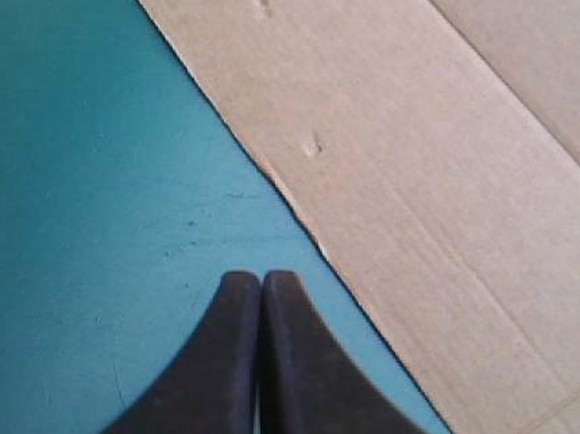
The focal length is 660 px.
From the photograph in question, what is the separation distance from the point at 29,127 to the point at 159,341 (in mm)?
105

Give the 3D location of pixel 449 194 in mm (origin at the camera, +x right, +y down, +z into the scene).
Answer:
(66, -10, 283)

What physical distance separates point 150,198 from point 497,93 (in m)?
0.160

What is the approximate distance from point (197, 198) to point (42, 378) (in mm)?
88

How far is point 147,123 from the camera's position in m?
0.279

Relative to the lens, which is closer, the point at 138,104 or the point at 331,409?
the point at 331,409

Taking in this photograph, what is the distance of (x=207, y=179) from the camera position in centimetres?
27.5

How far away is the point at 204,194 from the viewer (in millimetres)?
273

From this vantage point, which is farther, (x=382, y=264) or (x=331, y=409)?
(x=382, y=264)

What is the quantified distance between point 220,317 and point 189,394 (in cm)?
2.0

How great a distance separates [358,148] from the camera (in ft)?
0.930

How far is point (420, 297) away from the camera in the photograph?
0.268 meters

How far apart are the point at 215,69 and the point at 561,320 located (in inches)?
6.81

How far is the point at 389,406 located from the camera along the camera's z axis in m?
0.082

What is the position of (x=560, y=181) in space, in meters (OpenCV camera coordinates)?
(0.115, -0.016, 0.292)

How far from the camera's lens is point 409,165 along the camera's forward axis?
0.285 m

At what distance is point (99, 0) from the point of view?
0.961 ft

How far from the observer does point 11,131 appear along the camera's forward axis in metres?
0.272

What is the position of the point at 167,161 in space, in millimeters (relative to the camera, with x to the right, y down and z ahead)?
(-51, -23, 275)

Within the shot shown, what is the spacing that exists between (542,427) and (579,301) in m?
0.051
